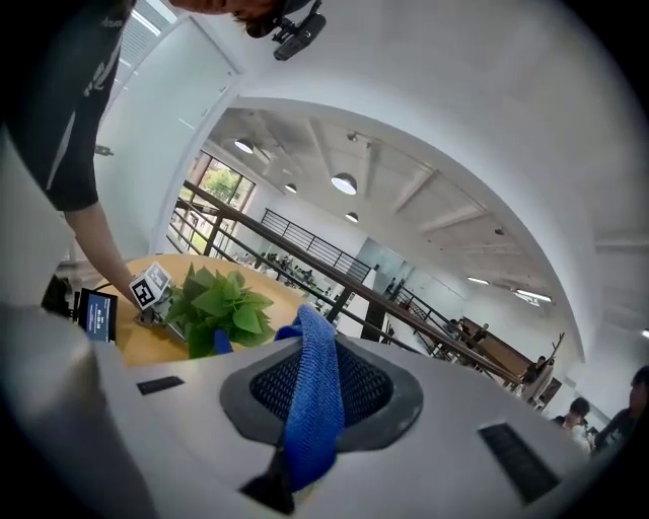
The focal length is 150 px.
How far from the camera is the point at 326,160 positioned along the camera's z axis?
161.77 inches

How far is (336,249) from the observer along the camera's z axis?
6.15m

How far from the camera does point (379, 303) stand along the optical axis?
3.330 ft

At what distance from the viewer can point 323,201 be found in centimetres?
558.4

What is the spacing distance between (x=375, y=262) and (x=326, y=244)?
212.8 cm

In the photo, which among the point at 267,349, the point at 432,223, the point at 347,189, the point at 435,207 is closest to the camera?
the point at 267,349

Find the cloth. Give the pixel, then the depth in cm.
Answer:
[310, 394], 7.4 cm

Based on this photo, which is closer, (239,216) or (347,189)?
(239,216)

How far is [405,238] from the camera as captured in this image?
529.3 centimetres

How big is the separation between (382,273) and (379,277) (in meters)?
0.20

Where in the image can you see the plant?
(219, 303)

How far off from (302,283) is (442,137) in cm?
157.3

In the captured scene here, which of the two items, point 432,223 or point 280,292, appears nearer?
point 280,292

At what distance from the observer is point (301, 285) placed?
3.839 ft

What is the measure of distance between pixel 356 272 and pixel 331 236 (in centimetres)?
176.5

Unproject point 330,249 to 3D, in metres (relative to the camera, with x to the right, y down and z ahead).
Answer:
(0.171, -0.420, 6.188)

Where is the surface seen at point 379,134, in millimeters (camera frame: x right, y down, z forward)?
(443, -1036, 1010)

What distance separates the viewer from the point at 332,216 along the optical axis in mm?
6000

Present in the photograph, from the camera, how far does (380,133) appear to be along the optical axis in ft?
3.26
